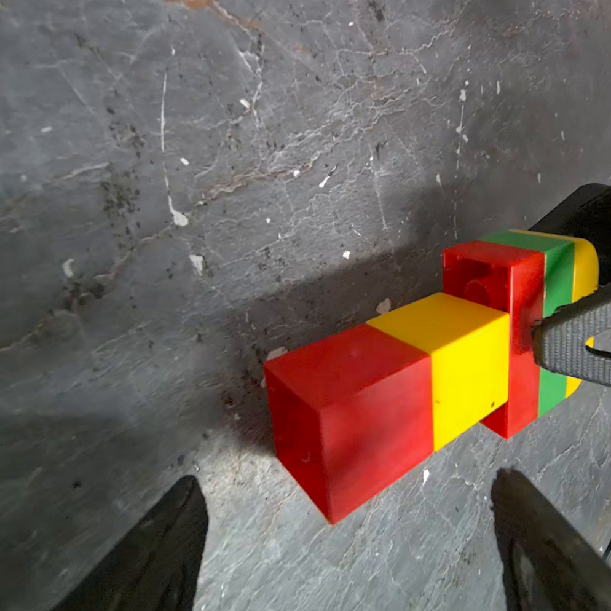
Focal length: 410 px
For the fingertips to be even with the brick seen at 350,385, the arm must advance 2 cm.
